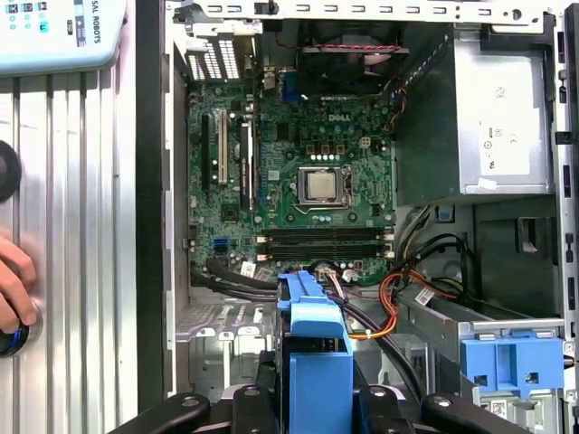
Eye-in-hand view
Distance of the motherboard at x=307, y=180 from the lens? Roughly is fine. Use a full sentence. The camera sees the motherboard at x=307, y=180 at a depth of 17 in.
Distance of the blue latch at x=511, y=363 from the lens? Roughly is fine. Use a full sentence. The camera sees the blue latch at x=511, y=363 at a depth of 11 in.
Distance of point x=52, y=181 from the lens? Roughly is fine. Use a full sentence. The camera sees point x=52, y=181 at a depth of 17 in.
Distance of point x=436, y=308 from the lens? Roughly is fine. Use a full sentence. The camera sees point x=436, y=308 at a depth of 16 in.
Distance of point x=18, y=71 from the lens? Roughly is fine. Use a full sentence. The camera sees point x=18, y=71 at a depth of 16 in.
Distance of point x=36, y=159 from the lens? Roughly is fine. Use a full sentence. The camera sees point x=36, y=159 at a depth of 17 in.
